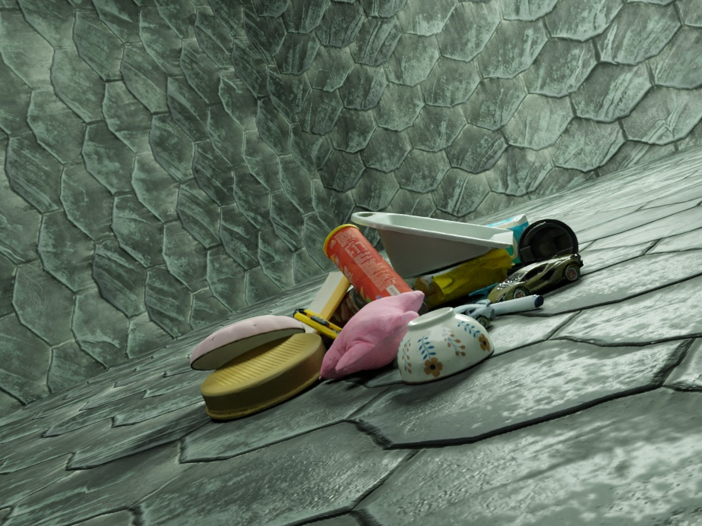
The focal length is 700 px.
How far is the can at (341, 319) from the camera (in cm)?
122.5
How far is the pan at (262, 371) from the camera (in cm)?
109.8
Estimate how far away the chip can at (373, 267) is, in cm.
111.2
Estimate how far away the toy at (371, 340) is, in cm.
95.1
